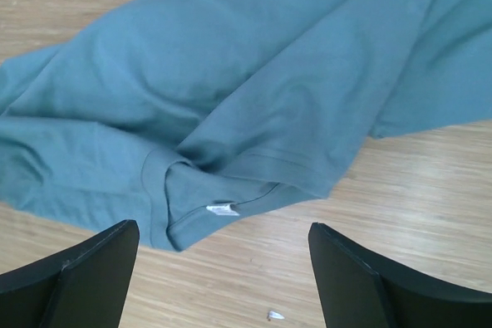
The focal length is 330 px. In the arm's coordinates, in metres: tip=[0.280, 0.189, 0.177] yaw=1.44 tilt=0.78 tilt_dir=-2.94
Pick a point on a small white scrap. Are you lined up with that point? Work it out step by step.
Small white scrap: at (273, 315)
Where the gripper would land if lowered vertically: (271, 191)
Error right in the image: about -0.003 m
Error up in the image: about -0.132 m
Image right, in the arm's axes = (cos(yaw), sin(yaw)) = (cos(1.44), sin(1.44)) = (0.130, 0.991)
Image up, in the arm's axes = (-sin(yaw), cos(yaw)) = (-0.991, 0.130)
Move = error right * image right + error up * image up = -0.003 * (0.130, 0.991) + (-0.132) * (-0.991, 0.130) = (0.130, -0.020) m
Goal = tip + move = (0.280, 0.189) + (0.130, -0.020) = (0.410, 0.169) m
Distance to move = sqrt(0.130^2 + (-0.020)^2) = 0.132 m
Lined up (within 0.02 m)? 0.132 >= 0.02, so no
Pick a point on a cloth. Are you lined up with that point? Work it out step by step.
Cloth: at (195, 100)
Where the gripper would land if lowered vertically: (271, 191)
Error right in the image: about -0.074 m
Error up in the image: about 0.077 m
Image right, in the arm's axes = (cos(yaw), sin(yaw)) = (cos(1.44), sin(1.44)) = (0.130, 0.991)
Image up, in the arm's axes = (-sin(yaw), cos(yaw)) = (-0.991, 0.130)
Move = error right * image right + error up * image up = -0.074 * (0.130, 0.991) + 0.077 * (-0.991, 0.130) = (-0.086, -0.063) m
Goal = tip + move = (0.280, 0.189) + (-0.086, -0.063) = (0.194, 0.126) m
Distance to move = sqrt((-0.086)^2 + (-0.063)^2) = 0.107 m
Lined up (within 0.02 m)? 0.107 >= 0.02, so no
